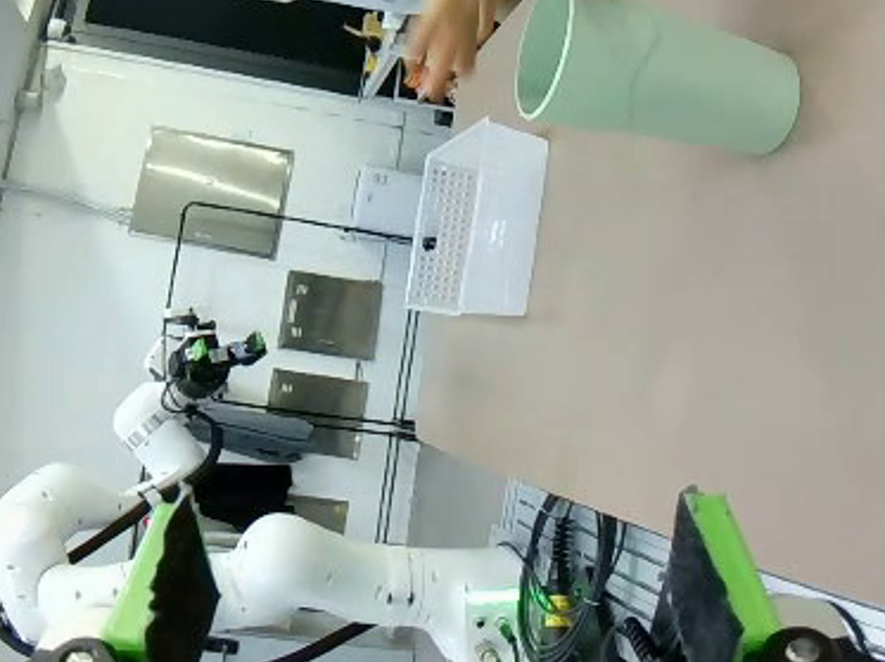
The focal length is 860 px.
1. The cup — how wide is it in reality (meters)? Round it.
Roughly 0.07 m.
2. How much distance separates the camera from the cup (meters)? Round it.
Roughly 0.45 m.
